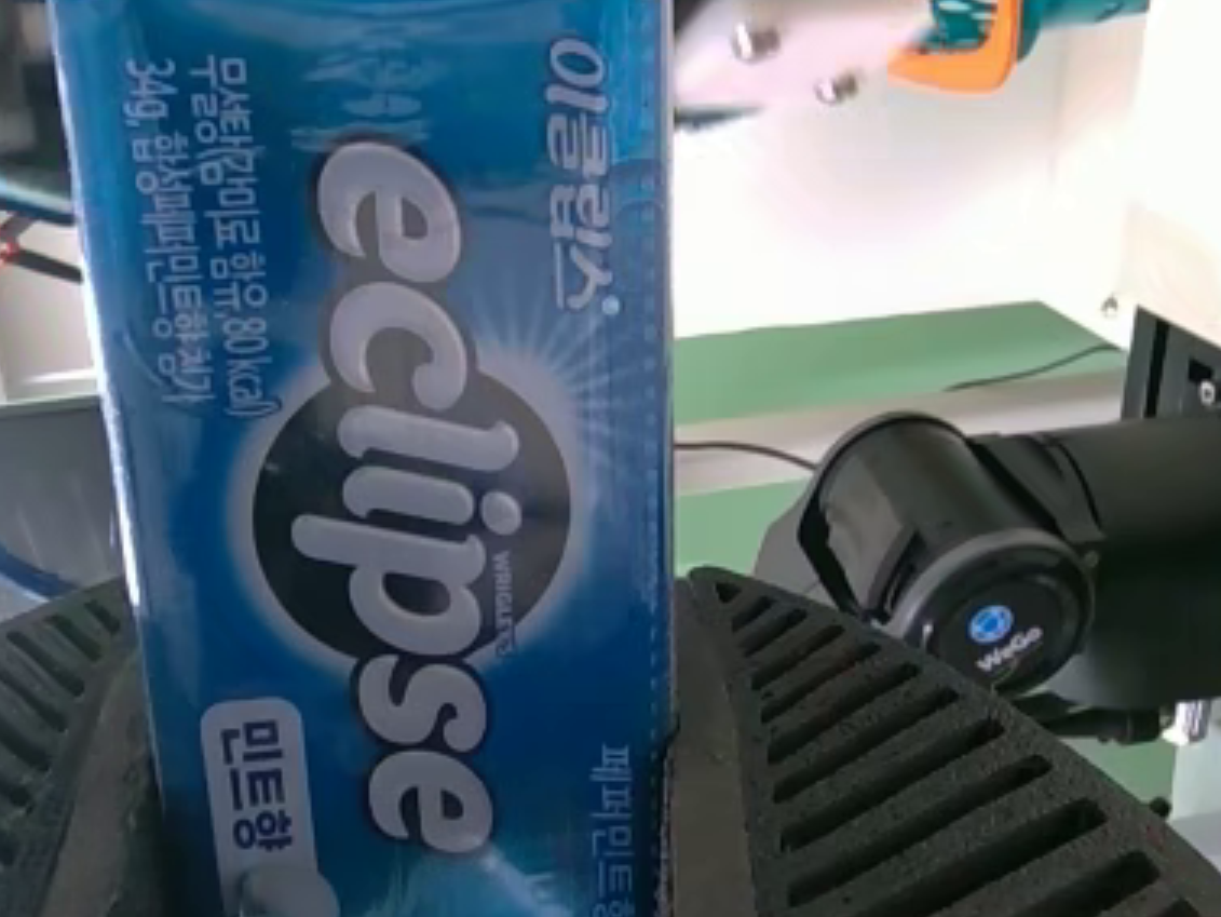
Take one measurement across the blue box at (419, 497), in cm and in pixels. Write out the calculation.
Real size ~ 3.5 cm
Edges: (125, 506), (665, 491)
Size in pixels = sqrt((665 - 125)**2 + (506 - 491)**2) = 540 px
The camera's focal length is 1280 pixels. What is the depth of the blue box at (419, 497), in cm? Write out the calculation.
Depth = focal length * real size / size in pixels = 1280 * 3.5 / 540 = 8.3 cm
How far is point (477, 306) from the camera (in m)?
0.080
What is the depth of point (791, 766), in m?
0.087
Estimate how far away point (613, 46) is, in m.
0.077
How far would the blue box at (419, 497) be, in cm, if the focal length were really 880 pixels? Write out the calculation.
Depth = focal length * real size / size in pixels = 880 * 3.5 / 540 = 5.7 cm
